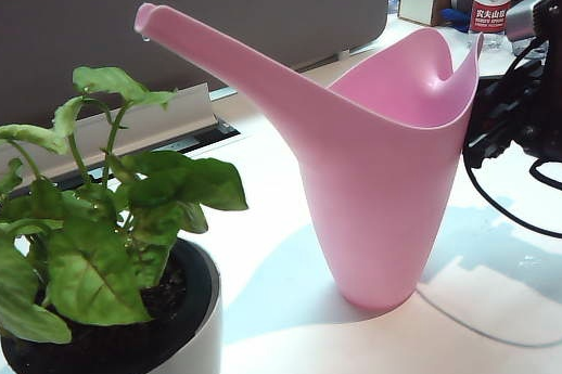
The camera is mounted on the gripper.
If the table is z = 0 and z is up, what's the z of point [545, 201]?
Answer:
0.0 cm.
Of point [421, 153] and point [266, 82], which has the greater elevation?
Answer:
Point [266, 82].
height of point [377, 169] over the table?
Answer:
17.7 cm.
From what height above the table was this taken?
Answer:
35.3 cm.
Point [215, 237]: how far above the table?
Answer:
0.0 cm.
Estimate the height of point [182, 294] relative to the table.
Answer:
12.7 cm.
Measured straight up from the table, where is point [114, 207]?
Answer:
21.3 cm.
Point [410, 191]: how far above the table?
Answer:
15.2 cm.
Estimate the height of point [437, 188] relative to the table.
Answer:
14.3 cm.
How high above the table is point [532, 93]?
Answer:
18.5 cm.
